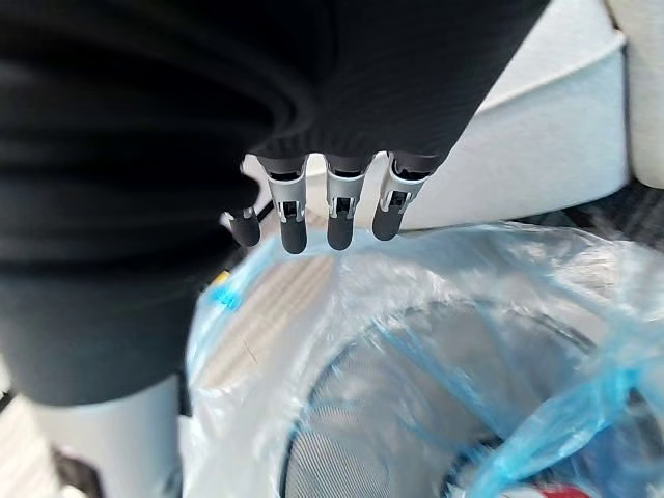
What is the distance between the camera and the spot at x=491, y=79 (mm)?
69mm

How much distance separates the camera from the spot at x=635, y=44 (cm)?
20cm

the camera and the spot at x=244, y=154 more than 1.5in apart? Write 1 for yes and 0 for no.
1

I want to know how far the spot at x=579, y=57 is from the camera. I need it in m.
0.22m

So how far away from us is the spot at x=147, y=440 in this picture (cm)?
7cm

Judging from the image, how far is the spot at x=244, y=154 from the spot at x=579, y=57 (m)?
0.28m

